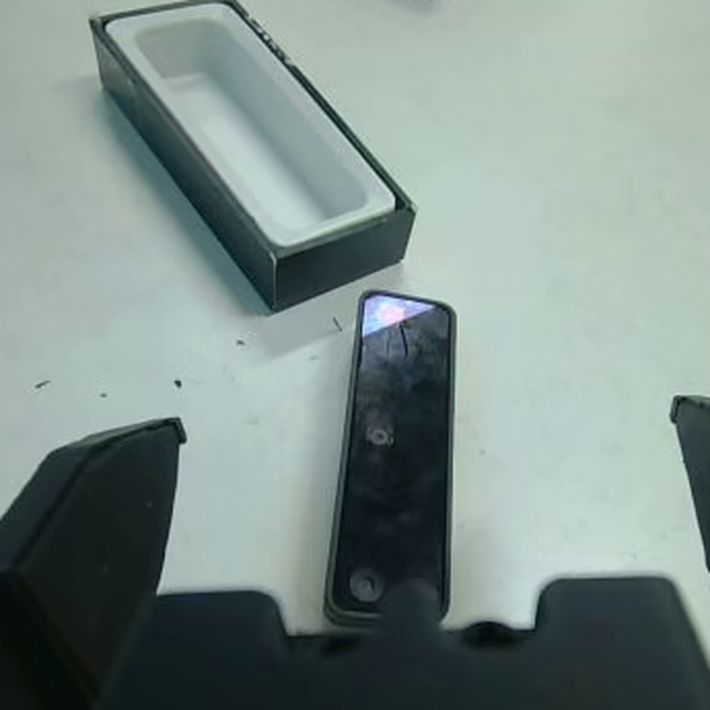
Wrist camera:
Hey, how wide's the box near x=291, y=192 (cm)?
approximately 5.1 centimetres

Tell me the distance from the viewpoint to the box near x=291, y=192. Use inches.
approximately 7.7 inches

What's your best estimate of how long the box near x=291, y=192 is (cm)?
approximately 10.8 centimetres

